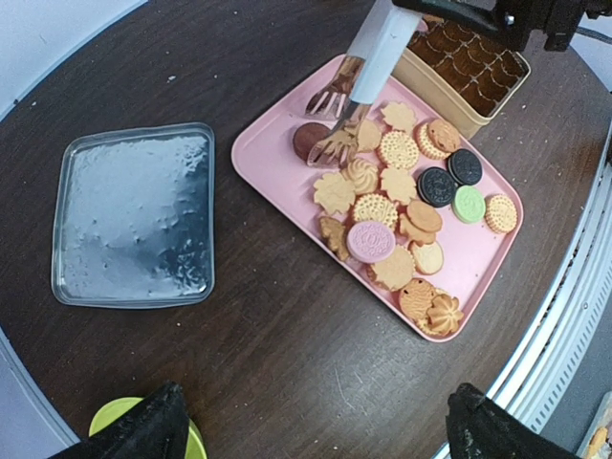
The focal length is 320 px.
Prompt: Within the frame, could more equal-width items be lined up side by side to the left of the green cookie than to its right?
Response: yes

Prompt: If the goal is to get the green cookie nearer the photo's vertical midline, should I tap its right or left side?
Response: right

